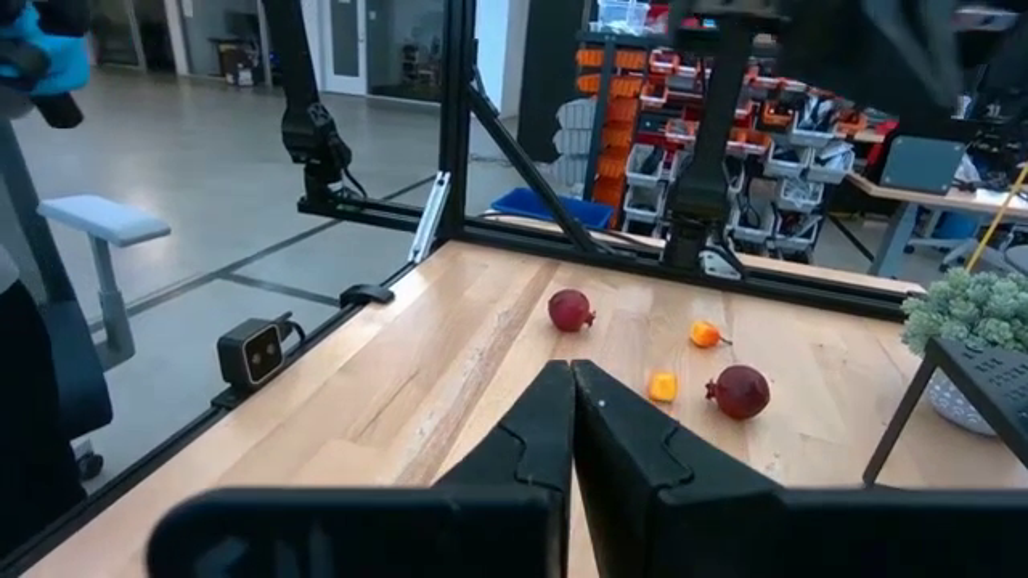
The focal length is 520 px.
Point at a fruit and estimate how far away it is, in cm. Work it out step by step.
Position in the image: (741, 392)
Endpoints: (721, 410), (759, 373)
Apparent span = √((759 - 721)² + (410 - 373)²) = 53 px
Real span ≈ 4.8 cm
Distance from the camera = focal length × real span / apparent span = 520 × 4.8 / 53 = 47.1 cm
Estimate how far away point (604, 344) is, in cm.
58.3
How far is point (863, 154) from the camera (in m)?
2.172
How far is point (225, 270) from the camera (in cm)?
253.2
